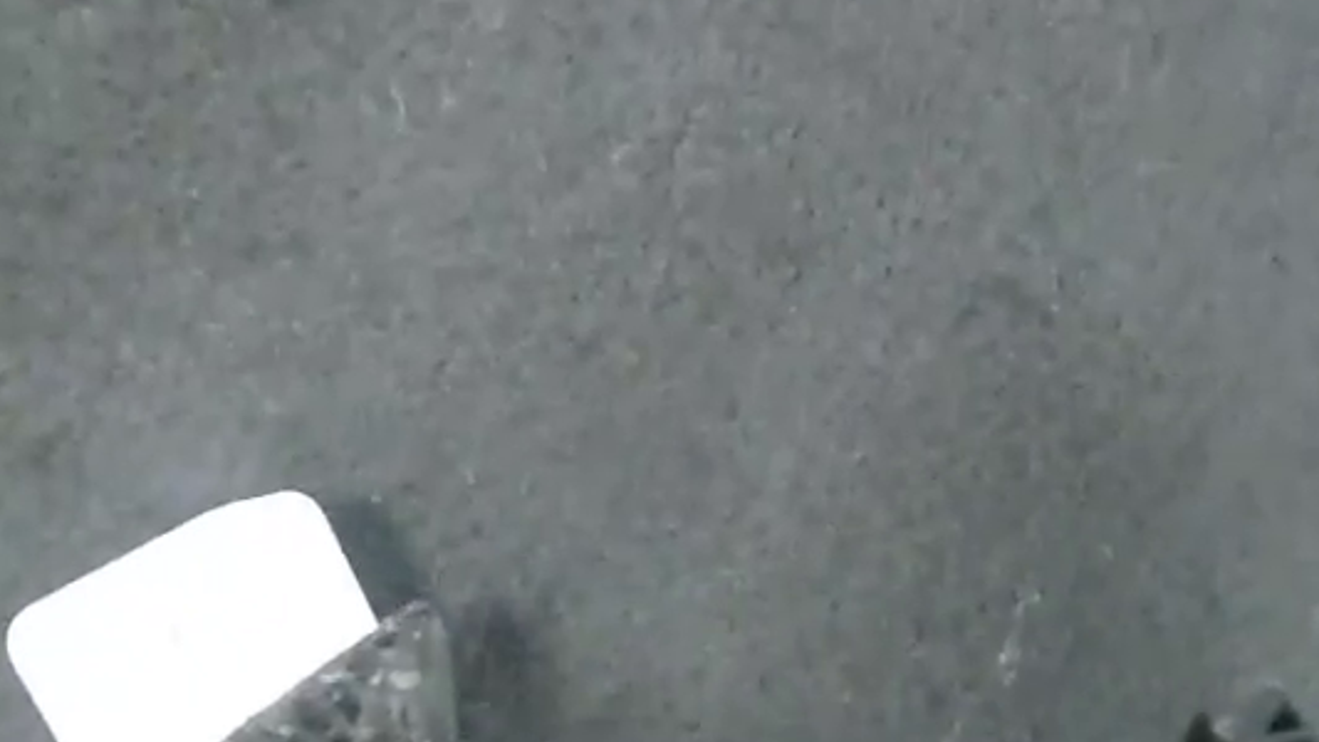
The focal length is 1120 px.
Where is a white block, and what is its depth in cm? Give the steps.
Position in the image: (189, 644)
Opposite edges: (51, 731), (347, 561)
Span in pixels = √((347 - 51)² + (731 - 561)²) = 341 px
Actual span ≈ 3.7 cm
Distance = focal length × actual span / span in pixels = 1120 × 3.7 / 341 = 12.2 cm
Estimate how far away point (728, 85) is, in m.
0.132
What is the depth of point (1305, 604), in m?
0.151
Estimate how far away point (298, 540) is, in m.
0.127
